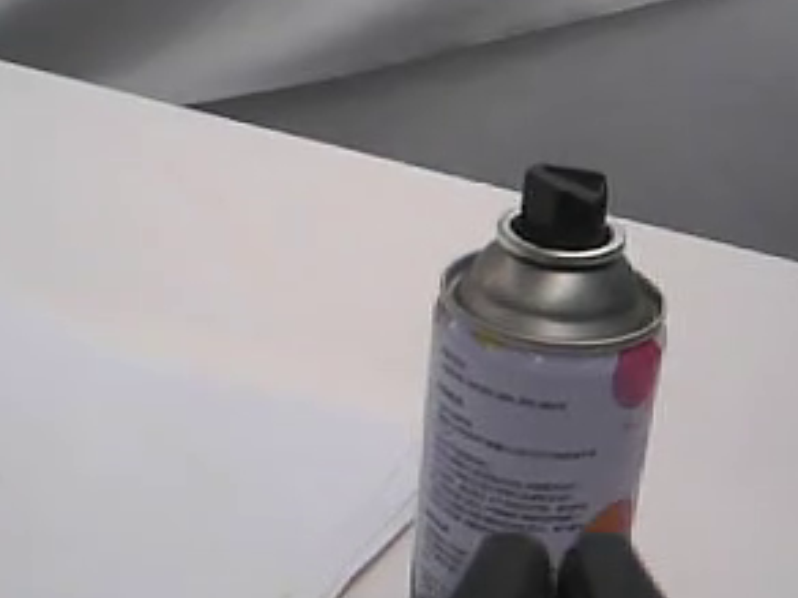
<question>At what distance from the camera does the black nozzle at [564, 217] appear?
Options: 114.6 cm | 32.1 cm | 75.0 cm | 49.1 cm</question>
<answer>32.1 cm</answer>
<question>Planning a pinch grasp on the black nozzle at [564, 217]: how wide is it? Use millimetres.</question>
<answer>21 mm</answer>
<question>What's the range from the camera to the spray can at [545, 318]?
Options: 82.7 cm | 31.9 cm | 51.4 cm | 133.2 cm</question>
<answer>31.9 cm</answer>
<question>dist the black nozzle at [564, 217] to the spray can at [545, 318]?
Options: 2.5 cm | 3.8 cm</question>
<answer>2.5 cm</answer>
